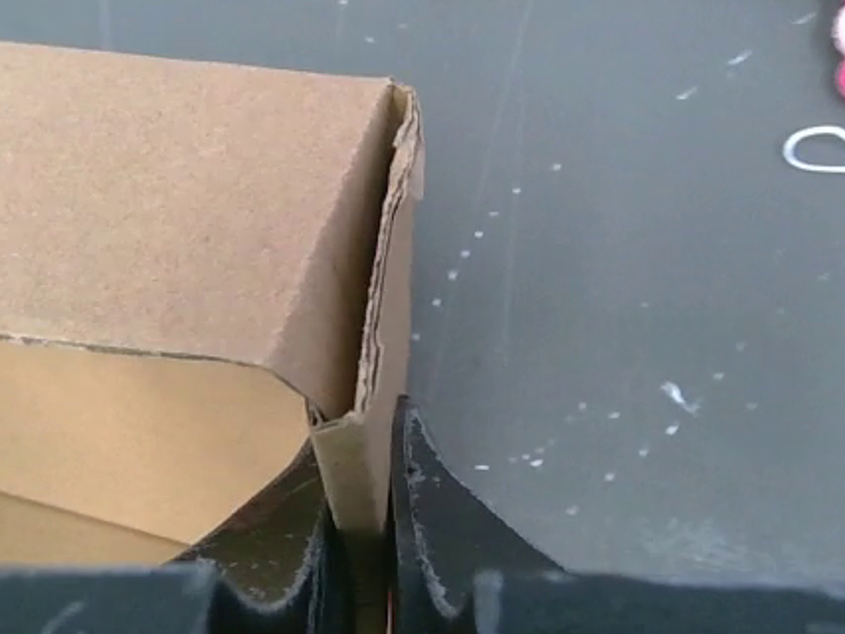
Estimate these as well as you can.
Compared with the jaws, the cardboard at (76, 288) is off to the left.
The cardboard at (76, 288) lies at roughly 3.5 in from the camera.
